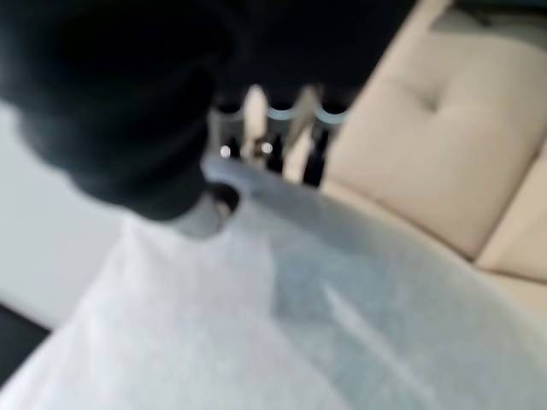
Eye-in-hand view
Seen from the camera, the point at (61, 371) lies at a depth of 10.8cm.
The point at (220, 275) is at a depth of 11.9cm.
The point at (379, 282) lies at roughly 11.2cm from the camera.
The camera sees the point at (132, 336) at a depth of 11.1cm.
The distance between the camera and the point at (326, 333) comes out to 10.4cm.
